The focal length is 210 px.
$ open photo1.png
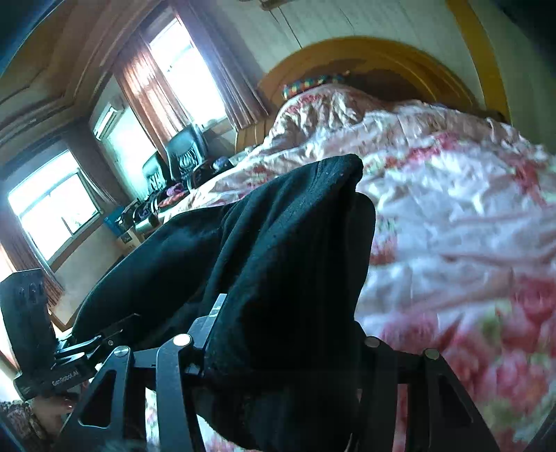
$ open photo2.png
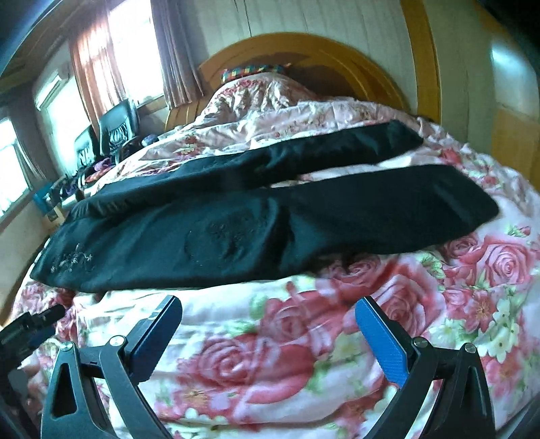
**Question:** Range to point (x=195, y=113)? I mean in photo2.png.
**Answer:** 1570 mm

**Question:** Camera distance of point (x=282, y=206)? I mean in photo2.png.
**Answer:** 267 mm

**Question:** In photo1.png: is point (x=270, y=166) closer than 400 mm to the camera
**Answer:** nope

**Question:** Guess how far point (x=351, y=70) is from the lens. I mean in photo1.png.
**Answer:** 1162 mm

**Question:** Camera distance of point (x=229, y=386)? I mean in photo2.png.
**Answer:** 122 mm

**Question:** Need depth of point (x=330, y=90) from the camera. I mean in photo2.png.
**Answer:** 1377 mm

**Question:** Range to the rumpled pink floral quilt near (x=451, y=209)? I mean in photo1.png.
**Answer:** 228 mm

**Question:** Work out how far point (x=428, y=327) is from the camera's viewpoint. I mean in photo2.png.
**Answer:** 120 mm

